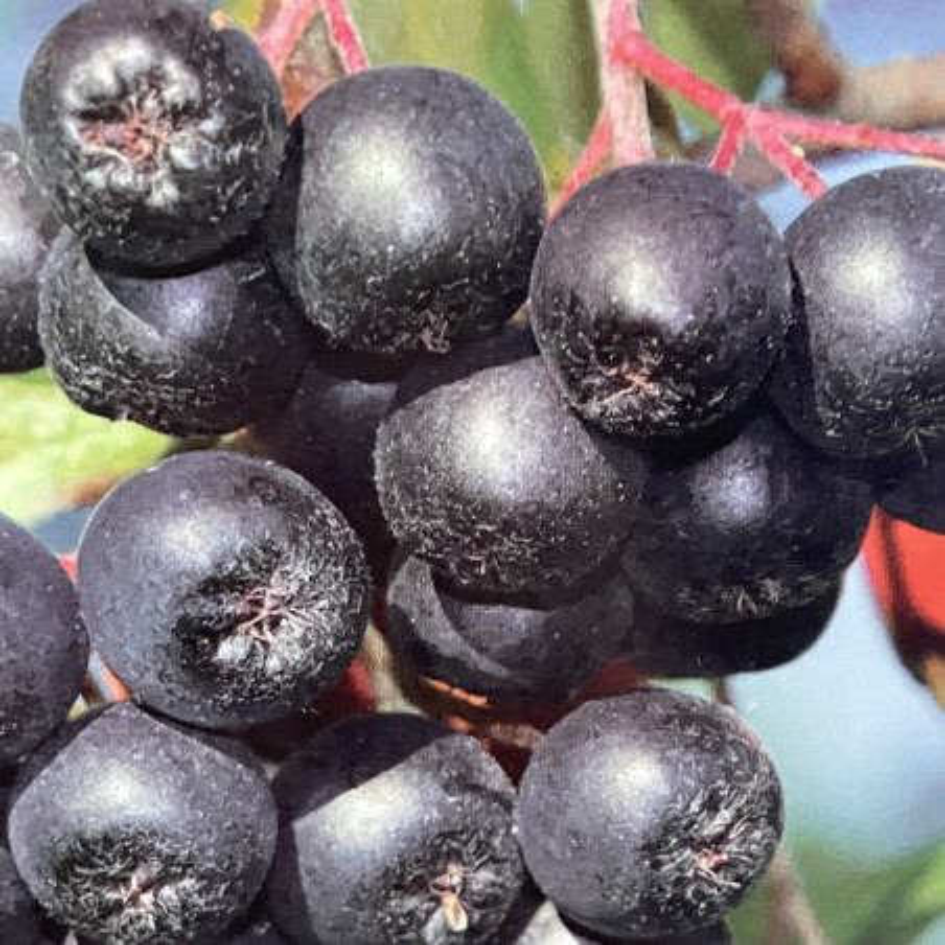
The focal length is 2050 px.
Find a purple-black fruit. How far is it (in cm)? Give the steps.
Pixel: (222, 588)
Endpoints: (84, 532), (358, 644)
Apparent size = sqrt((358 - 84)^2 + (644 - 532)^2) = 296 px
Real size ≈ 1.0 cm
Distance from the camera = focal length * real size / apparent size = 2050 * 1.0 / 296 = 6.9 cm
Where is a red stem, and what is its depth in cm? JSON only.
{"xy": [588, 159], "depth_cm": 7.9}
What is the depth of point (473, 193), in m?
0.068
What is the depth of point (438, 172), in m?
0.068
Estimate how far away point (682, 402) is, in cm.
6.8
